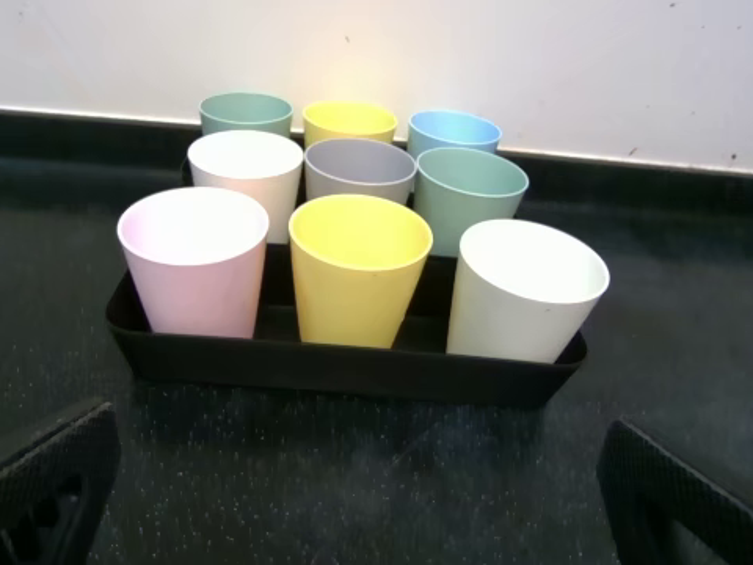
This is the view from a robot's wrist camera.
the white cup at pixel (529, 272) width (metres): 0.069
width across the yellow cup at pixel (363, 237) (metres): 0.065
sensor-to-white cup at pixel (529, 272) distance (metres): 0.296
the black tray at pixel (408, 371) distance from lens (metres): 0.277
